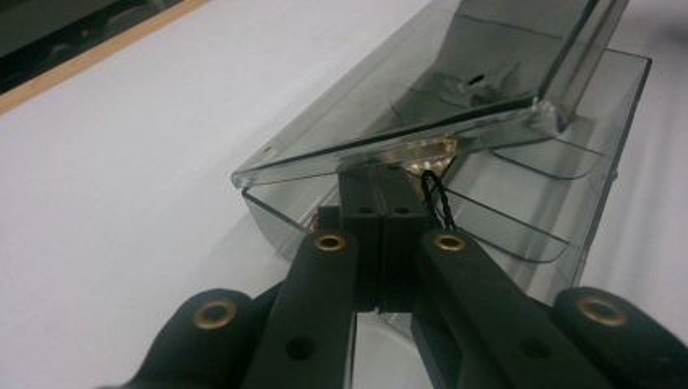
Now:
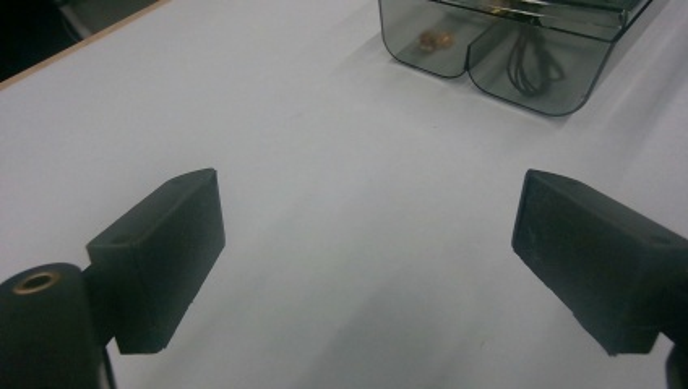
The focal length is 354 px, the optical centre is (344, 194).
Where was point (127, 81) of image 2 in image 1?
out of view
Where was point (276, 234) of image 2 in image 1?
out of view
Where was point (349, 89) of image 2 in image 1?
hidden
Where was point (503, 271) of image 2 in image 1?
out of view
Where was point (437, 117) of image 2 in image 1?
hidden
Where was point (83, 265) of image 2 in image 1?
out of view
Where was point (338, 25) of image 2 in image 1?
[215, 177]
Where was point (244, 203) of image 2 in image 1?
out of view
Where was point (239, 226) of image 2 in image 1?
out of view
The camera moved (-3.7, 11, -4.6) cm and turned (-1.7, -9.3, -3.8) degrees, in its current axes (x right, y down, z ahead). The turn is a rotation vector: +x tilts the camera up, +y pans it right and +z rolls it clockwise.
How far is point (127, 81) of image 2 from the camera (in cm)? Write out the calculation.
In image 1: out of view, so can't triangulate
Depth by eye: about 27.0 cm
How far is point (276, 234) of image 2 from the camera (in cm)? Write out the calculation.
In image 1: out of view, so can't triangulate
Depth by eye: about 16.0 cm
